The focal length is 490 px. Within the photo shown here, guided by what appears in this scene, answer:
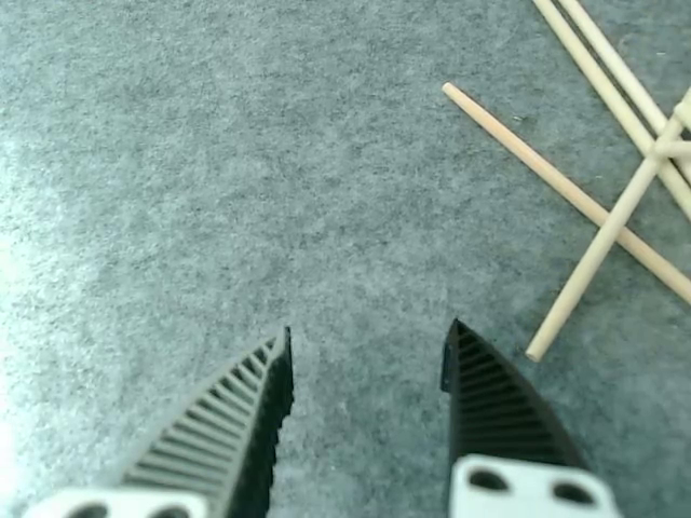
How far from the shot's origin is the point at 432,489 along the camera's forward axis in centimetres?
13.6

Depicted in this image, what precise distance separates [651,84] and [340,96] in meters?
0.114

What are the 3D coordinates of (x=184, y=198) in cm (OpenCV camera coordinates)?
(-6.1, -2.4, 18.8)

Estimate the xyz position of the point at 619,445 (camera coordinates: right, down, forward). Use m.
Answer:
(0.075, 0.050, 0.133)

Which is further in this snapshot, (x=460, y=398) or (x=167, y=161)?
(x=167, y=161)

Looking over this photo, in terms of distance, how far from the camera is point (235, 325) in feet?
0.536

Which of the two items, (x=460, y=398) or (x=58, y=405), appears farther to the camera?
(x=58, y=405)

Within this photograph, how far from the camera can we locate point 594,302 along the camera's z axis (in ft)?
0.490

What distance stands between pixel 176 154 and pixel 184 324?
0.237 feet

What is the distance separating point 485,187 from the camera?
170 mm

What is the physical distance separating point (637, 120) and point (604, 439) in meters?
0.106

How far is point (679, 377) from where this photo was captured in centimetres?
13.8

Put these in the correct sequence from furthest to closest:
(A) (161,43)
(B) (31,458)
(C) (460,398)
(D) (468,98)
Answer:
(A) (161,43) → (D) (468,98) → (B) (31,458) → (C) (460,398)

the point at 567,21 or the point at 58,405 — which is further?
the point at 567,21

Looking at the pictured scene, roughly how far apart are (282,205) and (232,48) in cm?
8.7

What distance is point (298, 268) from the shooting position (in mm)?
169

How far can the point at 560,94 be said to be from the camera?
7.12 inches

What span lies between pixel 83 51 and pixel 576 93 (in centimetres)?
21.7

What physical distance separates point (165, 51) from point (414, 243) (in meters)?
0.148

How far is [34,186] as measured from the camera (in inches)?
7.91

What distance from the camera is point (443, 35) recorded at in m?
0.201

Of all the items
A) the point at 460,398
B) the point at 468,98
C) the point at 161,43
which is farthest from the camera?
the point at 161,43

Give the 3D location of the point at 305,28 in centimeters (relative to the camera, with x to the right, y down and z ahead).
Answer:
(-1.7, -10.2, 21.5)
